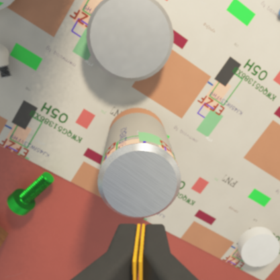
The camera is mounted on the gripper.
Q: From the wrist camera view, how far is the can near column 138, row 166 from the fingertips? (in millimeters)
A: 79 mm
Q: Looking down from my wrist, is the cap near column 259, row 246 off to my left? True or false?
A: false
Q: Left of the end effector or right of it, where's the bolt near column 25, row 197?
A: left
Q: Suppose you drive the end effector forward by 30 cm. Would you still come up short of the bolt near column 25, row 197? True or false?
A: false
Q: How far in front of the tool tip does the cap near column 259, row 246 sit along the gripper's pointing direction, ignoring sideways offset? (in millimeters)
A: 227 mm
